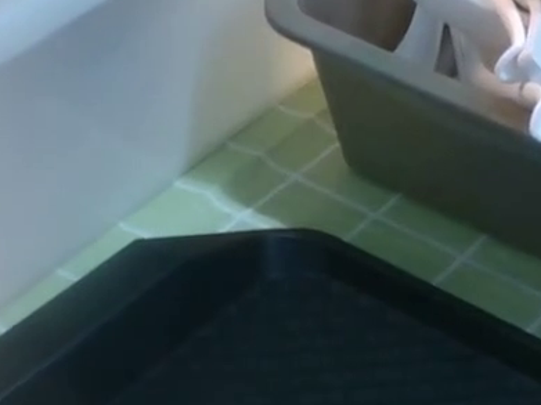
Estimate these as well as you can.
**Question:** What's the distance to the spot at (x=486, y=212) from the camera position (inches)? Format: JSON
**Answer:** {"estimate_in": 21.5}

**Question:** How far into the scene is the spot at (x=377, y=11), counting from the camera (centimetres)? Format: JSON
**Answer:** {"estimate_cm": 59.3}

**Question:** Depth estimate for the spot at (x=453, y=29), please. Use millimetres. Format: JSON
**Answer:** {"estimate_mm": 533}

